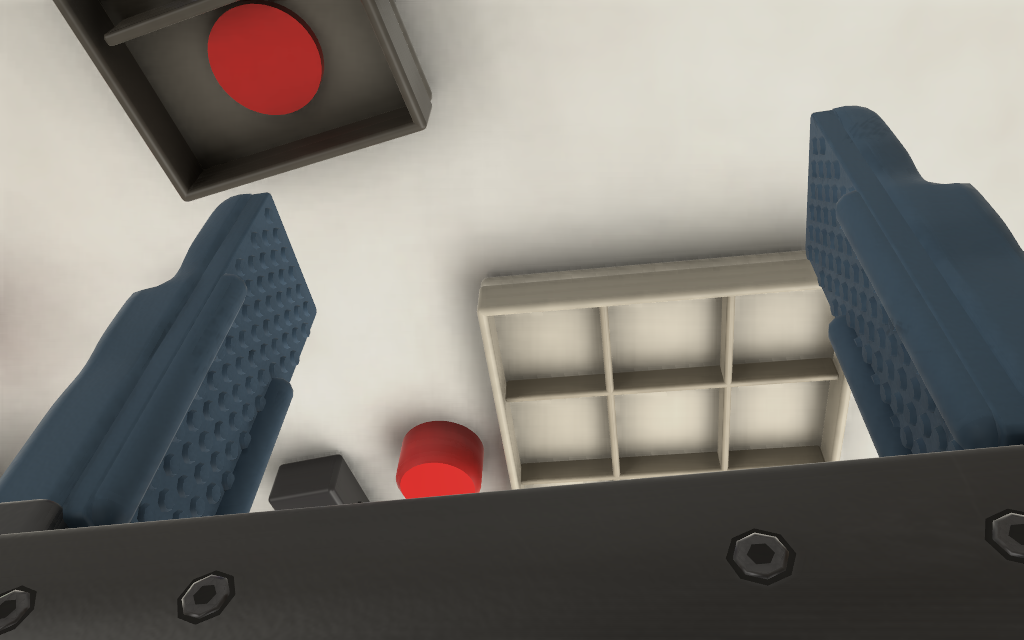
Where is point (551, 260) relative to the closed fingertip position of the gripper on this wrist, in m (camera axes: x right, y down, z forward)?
(0.007, 0.000, 0.096)

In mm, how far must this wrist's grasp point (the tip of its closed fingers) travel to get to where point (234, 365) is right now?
60

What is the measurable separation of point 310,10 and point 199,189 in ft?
0.180

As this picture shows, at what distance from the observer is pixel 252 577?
0.219 feet

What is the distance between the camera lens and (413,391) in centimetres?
28.3

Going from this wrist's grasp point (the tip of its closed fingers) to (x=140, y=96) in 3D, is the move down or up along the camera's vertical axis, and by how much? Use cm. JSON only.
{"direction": "up", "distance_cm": 3.7}

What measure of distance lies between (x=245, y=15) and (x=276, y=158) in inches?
1.38

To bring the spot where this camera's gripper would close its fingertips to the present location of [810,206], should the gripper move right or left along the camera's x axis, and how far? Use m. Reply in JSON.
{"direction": "right", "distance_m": 0.046}

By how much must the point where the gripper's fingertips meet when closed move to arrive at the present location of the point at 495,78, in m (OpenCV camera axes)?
(-0.009, -0.044, 0.062)

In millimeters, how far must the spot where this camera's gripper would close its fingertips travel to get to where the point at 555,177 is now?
82

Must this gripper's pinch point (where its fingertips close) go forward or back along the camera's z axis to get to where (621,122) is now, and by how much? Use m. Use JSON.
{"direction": "forward", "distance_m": 0.068}

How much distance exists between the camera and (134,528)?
7.4cm

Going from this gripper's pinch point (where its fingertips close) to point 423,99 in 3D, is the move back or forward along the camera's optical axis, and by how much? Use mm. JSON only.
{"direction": "forward", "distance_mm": 52}

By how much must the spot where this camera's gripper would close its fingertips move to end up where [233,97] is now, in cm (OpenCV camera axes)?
(-7.6, -3.8, 5.8)

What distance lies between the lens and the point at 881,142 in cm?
12.4

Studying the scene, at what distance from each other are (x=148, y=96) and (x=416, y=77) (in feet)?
0.226

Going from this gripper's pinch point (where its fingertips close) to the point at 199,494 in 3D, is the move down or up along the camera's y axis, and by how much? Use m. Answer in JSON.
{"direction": "down", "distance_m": 0.043}

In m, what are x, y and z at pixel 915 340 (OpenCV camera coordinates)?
(0.045, 0.002, 0.092)

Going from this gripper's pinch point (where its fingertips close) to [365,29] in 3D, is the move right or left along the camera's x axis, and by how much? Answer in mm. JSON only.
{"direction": "left", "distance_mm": 41}

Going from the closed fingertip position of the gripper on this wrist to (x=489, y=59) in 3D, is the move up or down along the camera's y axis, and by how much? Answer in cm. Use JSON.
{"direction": "up", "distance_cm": 4.8}
